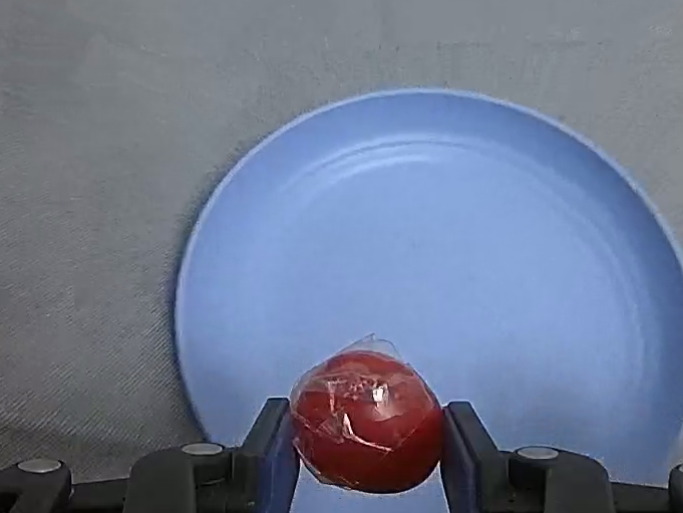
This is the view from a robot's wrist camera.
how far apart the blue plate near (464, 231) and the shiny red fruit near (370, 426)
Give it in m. 0.179
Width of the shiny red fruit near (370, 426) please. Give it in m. 0.028
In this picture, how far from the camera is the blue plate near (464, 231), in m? 0.303
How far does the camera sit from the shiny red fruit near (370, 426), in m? 0.132
